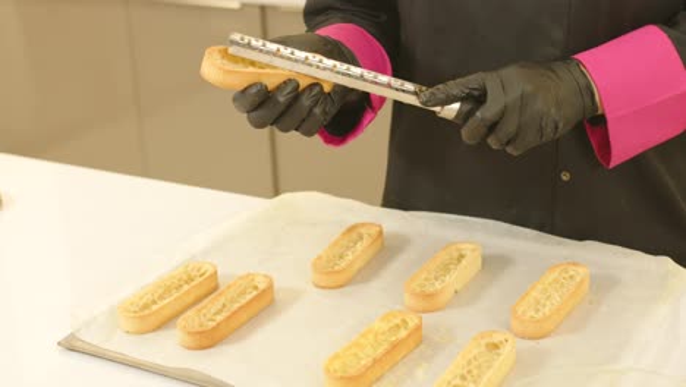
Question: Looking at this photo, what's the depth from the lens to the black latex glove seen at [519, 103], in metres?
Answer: It's 1.279 metres away.

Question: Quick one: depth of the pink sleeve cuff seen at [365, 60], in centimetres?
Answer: I'd say 148.4 centimetres.

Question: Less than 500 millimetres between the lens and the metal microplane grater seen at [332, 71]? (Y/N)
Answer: N

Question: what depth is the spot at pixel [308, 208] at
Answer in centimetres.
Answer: 148.6 centimetres or so.

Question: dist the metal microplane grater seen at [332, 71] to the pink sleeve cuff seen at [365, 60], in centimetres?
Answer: Around 21.0 centimetres.

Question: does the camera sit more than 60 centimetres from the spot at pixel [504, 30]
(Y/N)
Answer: Y

